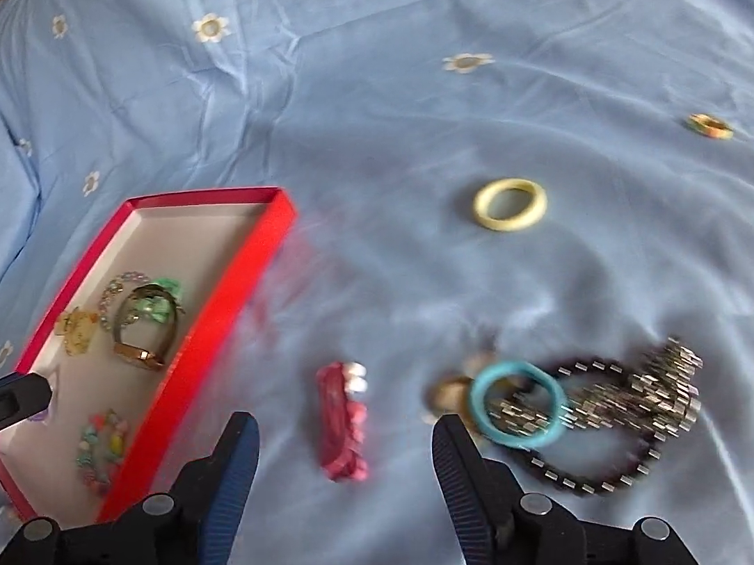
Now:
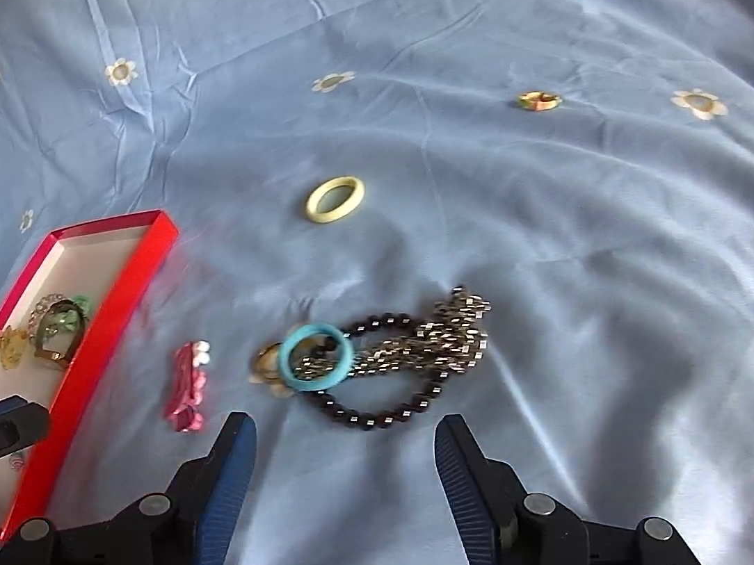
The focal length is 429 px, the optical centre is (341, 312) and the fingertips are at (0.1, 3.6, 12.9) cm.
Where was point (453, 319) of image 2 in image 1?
[666, 373]
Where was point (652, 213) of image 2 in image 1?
out of view
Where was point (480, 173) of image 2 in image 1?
[676, 203]
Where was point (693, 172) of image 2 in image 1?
out of view
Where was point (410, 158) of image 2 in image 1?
[597, 171]
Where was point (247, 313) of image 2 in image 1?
[413, 333]
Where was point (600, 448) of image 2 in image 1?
out of view
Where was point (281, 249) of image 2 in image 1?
[446, 257]
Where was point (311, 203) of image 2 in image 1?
[480, 205]
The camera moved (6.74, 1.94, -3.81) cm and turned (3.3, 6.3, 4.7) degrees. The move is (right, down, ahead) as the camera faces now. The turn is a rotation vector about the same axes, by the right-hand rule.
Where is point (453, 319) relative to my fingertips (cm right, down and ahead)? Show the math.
Match in image 1: (666, 373)
Lens distortion: too large to triangulate
Estimated depth ≈ 18.1 cm
Right of the camera = (x - centre x) × depth / focal length = (453 - 341) × 18.1 / 429 = 4.7 cm
Down from the camera = (y - centre y) × depth / focal length = (319 - 312) × 18.1 / 429 = 0.3 cm
From the fingertips = (right, down, depth) - fingertips = (4.7, 0.3, 18.1) - (0.1, 3.6, 12.9) = (4.6, -3.3, 5.2) cm
Between the fingers? no
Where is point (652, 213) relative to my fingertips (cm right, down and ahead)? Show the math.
Match in image 1: out of view, so can't triangulate
Estimated depth ≈ 16.3 cm
Right of the camera ≈ 15.0 cm
Down from the camera ≈ -4.8 cm
From the fingertips = (right, down, depth) - fingertips = (15.0, -4.8, 16.3) - (0.1, 3.6, 12.9) = (14.9, -8.4, 3.4) cm
Between the fingers? no
